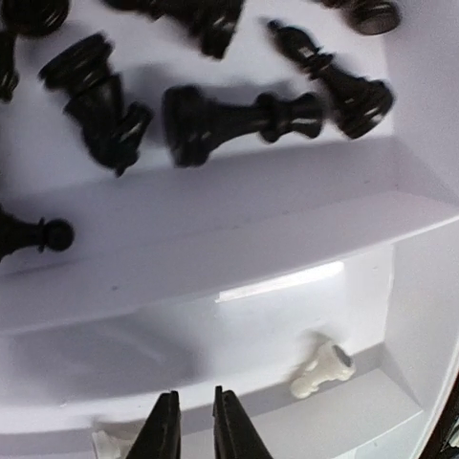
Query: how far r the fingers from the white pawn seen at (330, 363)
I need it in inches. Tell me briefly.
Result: 2.0 inches in a straight line.
